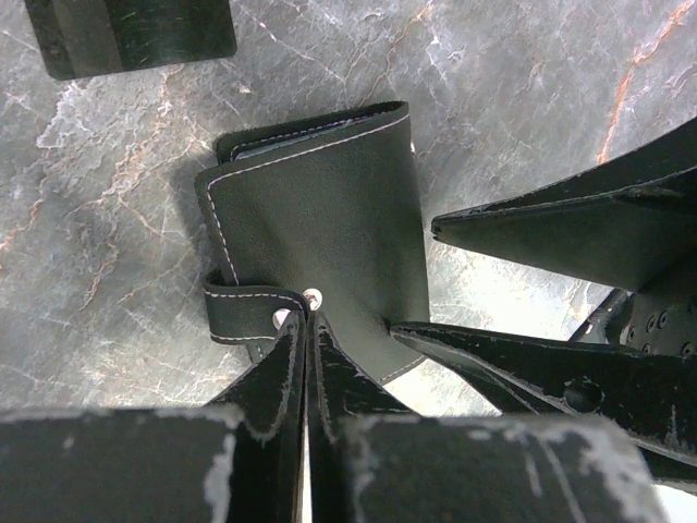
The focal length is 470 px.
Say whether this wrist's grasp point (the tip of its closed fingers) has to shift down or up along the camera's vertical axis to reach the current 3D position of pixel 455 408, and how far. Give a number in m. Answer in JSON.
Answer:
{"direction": "down", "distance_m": 0.057}

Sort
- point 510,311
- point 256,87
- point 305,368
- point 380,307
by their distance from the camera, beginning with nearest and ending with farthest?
point 305,368
point 256,87
point 380,307
point 510,311

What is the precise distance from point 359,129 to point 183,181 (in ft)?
0.194

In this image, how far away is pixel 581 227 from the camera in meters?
0.155

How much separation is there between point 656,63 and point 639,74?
1.4 cm

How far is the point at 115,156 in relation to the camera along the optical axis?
13.3 centimetres

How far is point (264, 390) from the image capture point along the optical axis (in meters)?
0.084

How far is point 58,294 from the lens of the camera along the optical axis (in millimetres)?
134

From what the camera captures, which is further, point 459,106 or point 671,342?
point 459,106

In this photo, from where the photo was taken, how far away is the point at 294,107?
15.8 cm

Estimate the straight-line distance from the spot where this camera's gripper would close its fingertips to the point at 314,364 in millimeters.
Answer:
50

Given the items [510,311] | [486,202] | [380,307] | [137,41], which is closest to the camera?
[137,41]

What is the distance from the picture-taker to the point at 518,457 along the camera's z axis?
1.28 inches

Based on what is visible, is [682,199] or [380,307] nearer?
[682,199]

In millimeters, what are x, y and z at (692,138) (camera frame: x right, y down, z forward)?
(87, -31, 125)

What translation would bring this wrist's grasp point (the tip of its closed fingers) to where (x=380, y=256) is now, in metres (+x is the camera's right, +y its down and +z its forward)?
(0.025, -0.021, 0.027)

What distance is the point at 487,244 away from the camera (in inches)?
7.38

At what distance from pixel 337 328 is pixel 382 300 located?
0.071 feet

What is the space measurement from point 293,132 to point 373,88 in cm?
3.6

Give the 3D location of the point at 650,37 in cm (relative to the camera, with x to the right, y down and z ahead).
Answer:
(15.1, -11.3, 24.7)

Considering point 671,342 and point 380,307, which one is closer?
point 671,342

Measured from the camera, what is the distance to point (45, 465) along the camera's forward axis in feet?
0.098

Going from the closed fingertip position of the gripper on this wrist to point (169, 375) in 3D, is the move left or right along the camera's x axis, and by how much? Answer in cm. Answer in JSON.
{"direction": "left", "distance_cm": 4.9}

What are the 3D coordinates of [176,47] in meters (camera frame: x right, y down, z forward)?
(-0.050, -0.062, 0.133)

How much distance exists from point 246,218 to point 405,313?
0.080 meters

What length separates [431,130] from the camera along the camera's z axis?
0.191 metres
